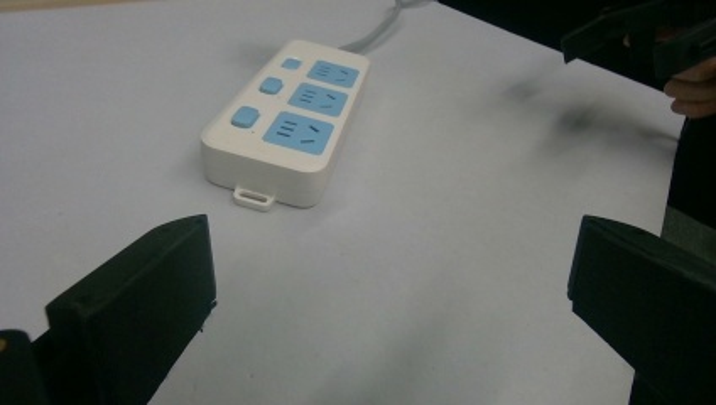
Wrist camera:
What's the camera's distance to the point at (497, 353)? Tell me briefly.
The range from the camera to the point at (497, 353) is 6.7 inches.
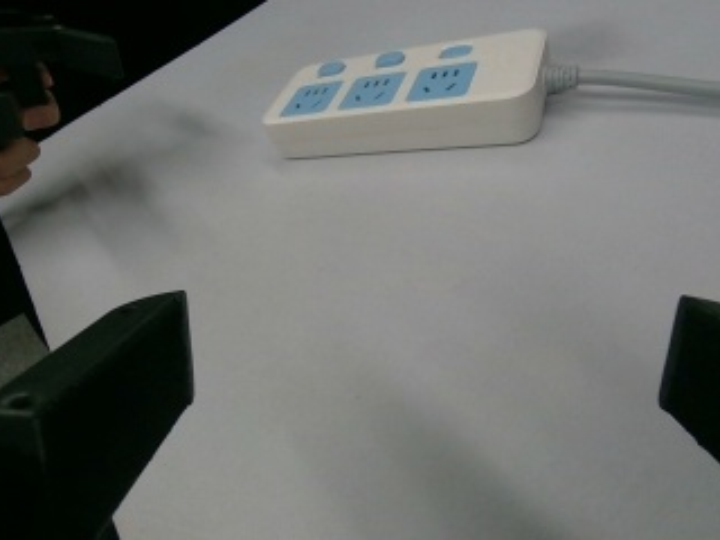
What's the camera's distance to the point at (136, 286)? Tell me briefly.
The range from the camera to the point at (136, 286) is 11.5 inches.
